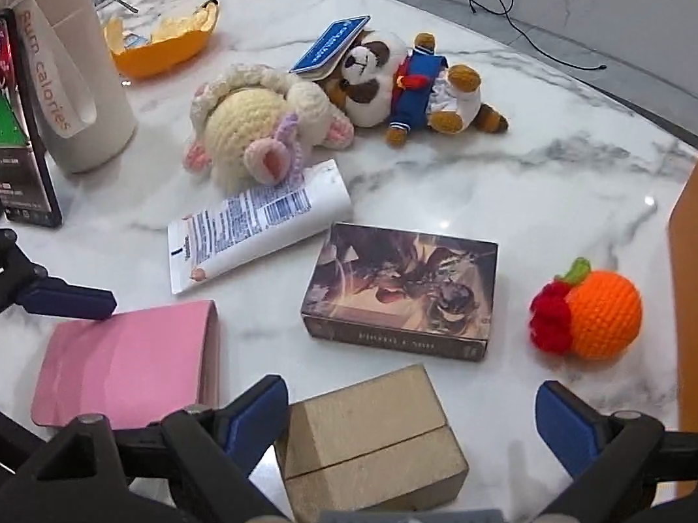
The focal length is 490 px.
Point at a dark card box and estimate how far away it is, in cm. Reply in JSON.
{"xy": [402, 291], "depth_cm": 22.5}
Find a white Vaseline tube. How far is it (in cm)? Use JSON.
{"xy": [258, 222], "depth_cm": 25.3}
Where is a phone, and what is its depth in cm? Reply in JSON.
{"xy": [10, 118], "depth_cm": 22.9}
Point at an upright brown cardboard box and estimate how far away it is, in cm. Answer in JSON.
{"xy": [369, 438], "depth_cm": 15.1}
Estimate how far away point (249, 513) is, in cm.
5.9
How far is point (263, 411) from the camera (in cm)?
11.5
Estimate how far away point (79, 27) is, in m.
0.244
